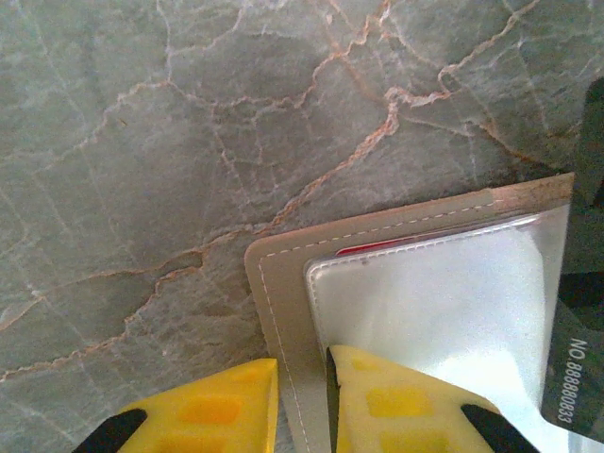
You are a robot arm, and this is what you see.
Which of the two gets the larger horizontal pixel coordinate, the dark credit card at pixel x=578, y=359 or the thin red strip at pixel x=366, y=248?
the dark credit card
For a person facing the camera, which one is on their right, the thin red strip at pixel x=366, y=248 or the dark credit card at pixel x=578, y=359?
the thin red strip
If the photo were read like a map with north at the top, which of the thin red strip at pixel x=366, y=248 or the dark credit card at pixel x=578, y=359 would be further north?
the thin red strip
